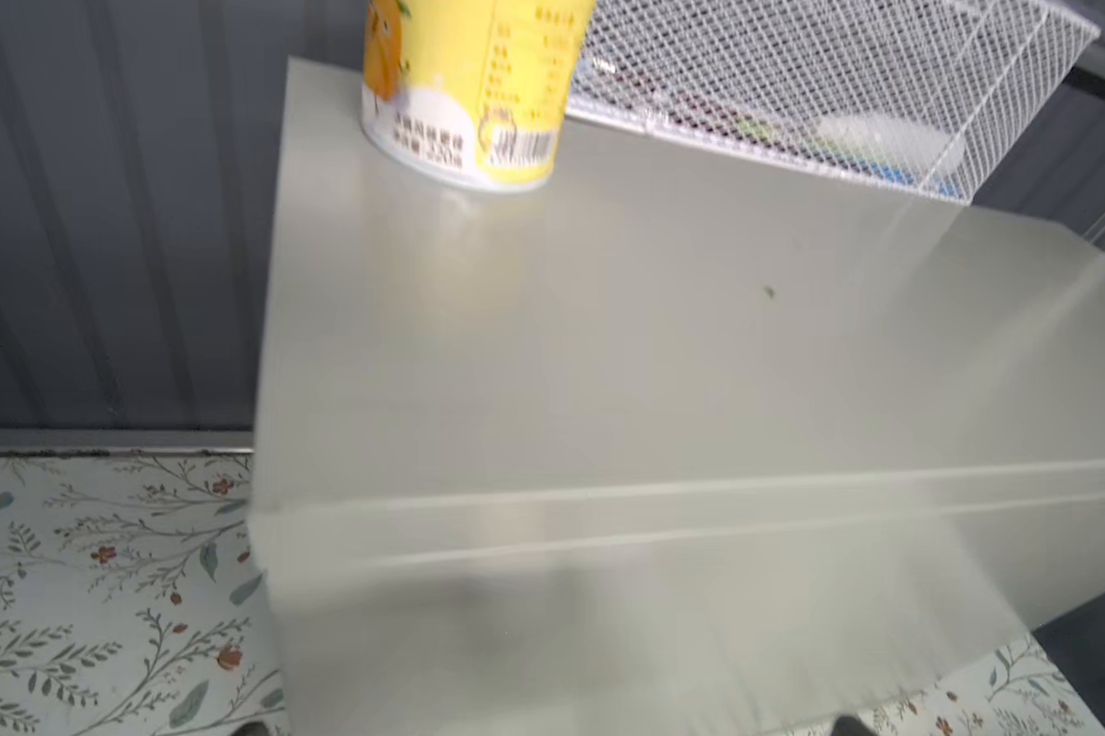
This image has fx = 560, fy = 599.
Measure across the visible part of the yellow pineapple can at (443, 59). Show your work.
Real span ≈ 6.8 cm
Edge pixels: (365, 54), (573, 68)
Span in pixels = √((573 - 365)² + (68 - 54)²) = 208 px
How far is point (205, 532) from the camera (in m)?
0.45
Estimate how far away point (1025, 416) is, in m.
0.20
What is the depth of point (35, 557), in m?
0.41
